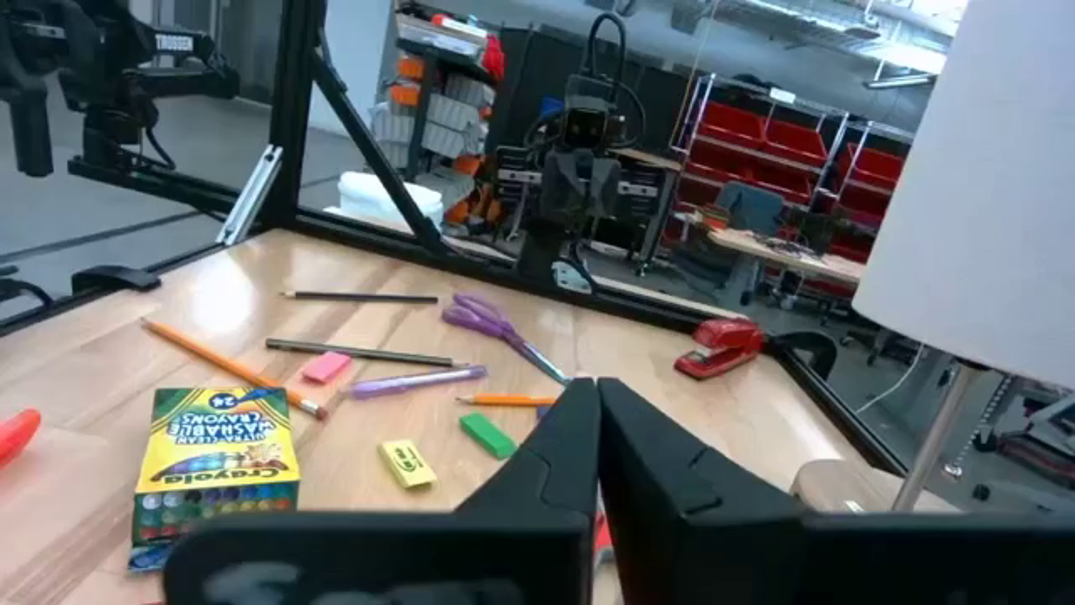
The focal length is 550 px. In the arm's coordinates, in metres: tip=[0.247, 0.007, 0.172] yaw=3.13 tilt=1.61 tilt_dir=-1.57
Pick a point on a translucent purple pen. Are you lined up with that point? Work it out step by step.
Translucent purple pen: pixel (378, 387)
Spot straight below the gripper: below the picture
Error right in the picture ~ -0.098 m
Error up in the picture ~ 0.287 m
Picture right, in the arm's axes = (cos(yaw), sin(yaw)) = (cos(3.13), sin(3.13)) = (-1.000, 0.012)
Picture up, in the arm's axes = (-sin(yaw), cos(yaw)) = (-0.012, -1.000)
Move = error right * picture right + error up * picture up = -0.098 * (-1.000, 0.012) + 0.287 * (-0.012, -1.000) = (0.095, -0.288) m
Goal = tip + move = (0.247, 0.007) + (0.095, -0.288) = (0.342, -0.281) m
Length of the move = sqrt(0.095**2 + (-0.288)**2) = 0.303 m
Lined up (within 0.02 m)? 0.303 >= 0.02, so no
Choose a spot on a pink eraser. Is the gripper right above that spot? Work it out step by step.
Pink eraser: pixel (326, 367)
Spot straight below the gripper: below the picture
Error right in the picture ~ -0.145 m
Error up in the picture ~ 0.301 m
Picture right, in the arm's axes = (cos(yaw), sin(yaw)) = (cos(3.13), sin(3.13)) = (-1.000, 0.012)
Picture up, in the arm's axes = (-sin(yaw), cos(yaw)) = (-0.012, -1.000)
Move = error right * picture right + error up * picture up = -0.145 * (-1.000, 0.012) + 0.301 * (-0.012, -1.000) = (0.141, -0.303) m
Goal = tip + move = (0.247, 0.007) + (0.141, -0.303) = (0.388, -0.296) m
Length of the move = sqrt(0.141**2 + (-0.303)**2) = 0.334 m
Lined up (within 0.02 m)? 0.334 >= 0.02, so no
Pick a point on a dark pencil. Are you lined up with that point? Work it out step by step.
Dark pencil: pixel (286, 345)
Spot straight below the gripper: below the picture
Error right in the picture ~ -0.187 m
Error up in the picture ~ 0.323 m
Picture right, in the arm's axes = (cos(yaw), sin(yaw)) = (cos(3.13), sin(3.13)) = (-1.000, 0.012)
Picture up, in the arm's axes = (-sin(yaw), cos(yaw)) = (-0.012, -1.000)
Move = error right * picture right + error up * picture up = -0.187 * (-1.000, 0.012) + 0.323 * (-0.012, -1.000) = (0.183, -0.325) m
Goal = tip + move = (0.247, 0.007) + (0.183, -0.325) = (0.430, -0.318) m
Length of the move = sqrt(0.183**2 + (-0.325)**2) = 0.373 m
Lined up (within 0.02 m)? 0.373 >= 0.02, so no
